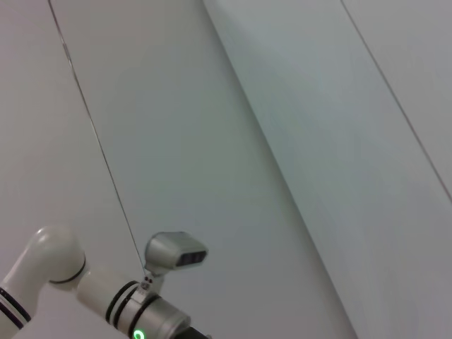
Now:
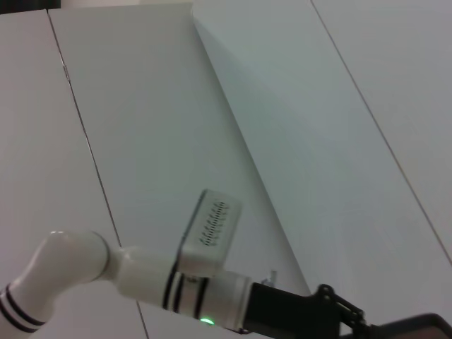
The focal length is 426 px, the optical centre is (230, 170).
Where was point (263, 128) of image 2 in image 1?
[274, 102]
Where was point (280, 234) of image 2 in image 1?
[295, 211]
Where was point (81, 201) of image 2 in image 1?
[88, 184]
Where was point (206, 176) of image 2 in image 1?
[216, 154]
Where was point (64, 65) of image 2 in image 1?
[64, 43]
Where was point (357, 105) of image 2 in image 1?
[372, 74]
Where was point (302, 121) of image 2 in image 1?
[314, 93]
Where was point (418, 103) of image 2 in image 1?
[439, 70]
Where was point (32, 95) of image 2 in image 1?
[33, 76]
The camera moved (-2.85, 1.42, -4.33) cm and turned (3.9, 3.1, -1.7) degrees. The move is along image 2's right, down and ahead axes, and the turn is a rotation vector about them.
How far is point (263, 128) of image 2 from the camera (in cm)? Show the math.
Same point in image 1: (274, 102)
Lens distortion: small
Corrected for the turn = (274, 102) rotated by (-3.9, -3.1, 1.7) degrees = (252, 133)
Parallax in x = 252 - 263 = -11 px
Pixels from centre = 252 - 230 = 22 px
Depth = (focal length * move right - pixels from centre * move ahead) / parallax = (426 * (-2.85) - 22 * (-4.33)) / (-11) = (-1214.1 - (-95.26)) / (-11) = -1118.84 / (-11) = 101.7 cm
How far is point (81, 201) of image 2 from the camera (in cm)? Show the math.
Same point in image 1: (88, 184)
Lens distortion: small
Corrected for the turn = (88, 184) rotated by (-3.9, -3.1, 1.7) degrees = (60, 209)
Parallax in x = 60 - 81 = -21 px
Pixels from centre = 60 - 230 = -170 px
Depth = (focal length * move right - pixels from centre * move ahead) / parallax = (426 * (-2.85) - (-170) * (-4.33)) / (-21) = (-1214.1 - 736.1) / (-21) = -1950.2 / (-21) = 92.9 cm
